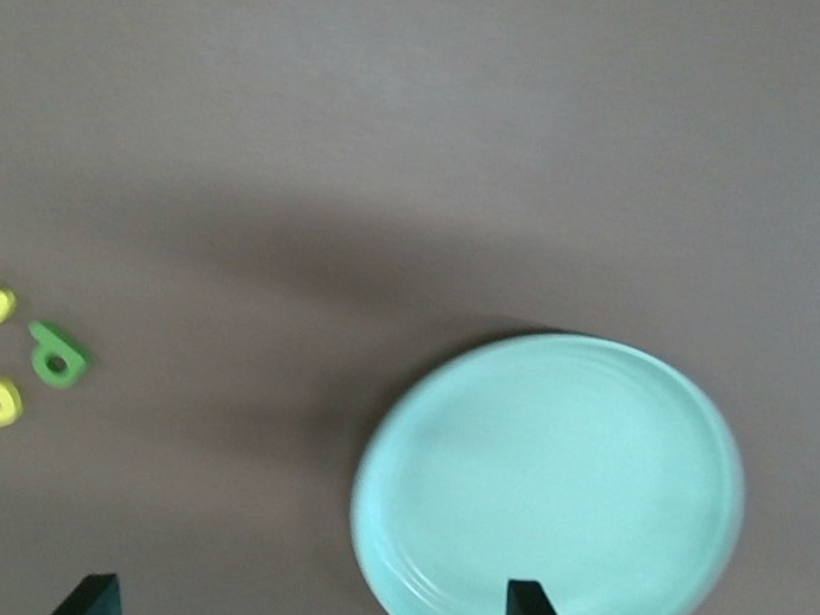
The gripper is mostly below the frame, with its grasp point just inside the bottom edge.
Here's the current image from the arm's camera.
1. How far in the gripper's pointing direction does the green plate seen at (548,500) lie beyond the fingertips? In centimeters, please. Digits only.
19.1
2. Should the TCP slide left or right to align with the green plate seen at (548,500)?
right
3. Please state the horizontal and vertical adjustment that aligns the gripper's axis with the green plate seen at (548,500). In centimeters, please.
right by 11.5, down by 4.2
